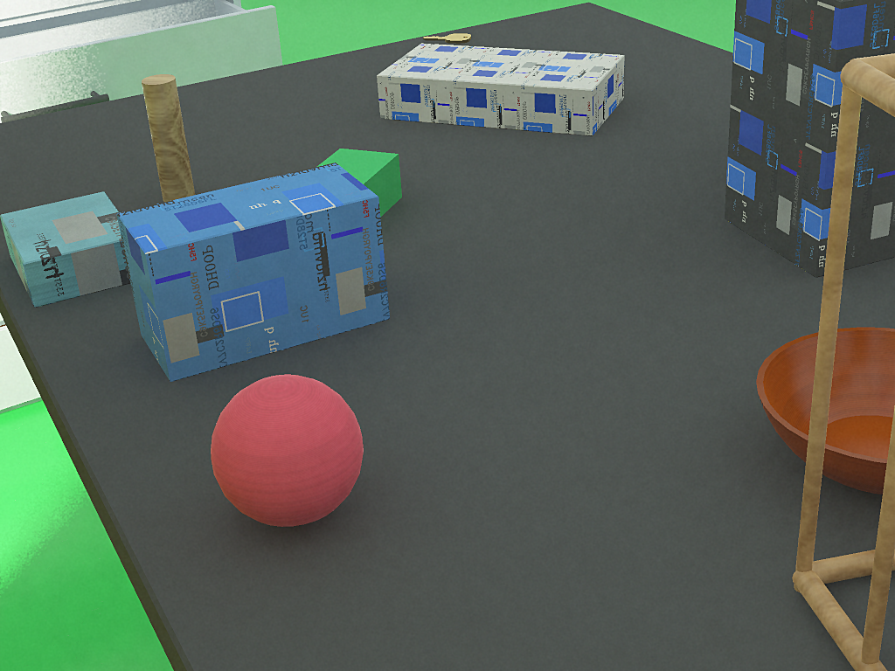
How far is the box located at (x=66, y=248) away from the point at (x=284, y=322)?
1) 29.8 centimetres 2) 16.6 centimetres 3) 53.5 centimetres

2)

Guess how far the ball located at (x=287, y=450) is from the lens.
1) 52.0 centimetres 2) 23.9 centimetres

1)

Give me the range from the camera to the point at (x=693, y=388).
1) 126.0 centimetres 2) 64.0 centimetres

2)

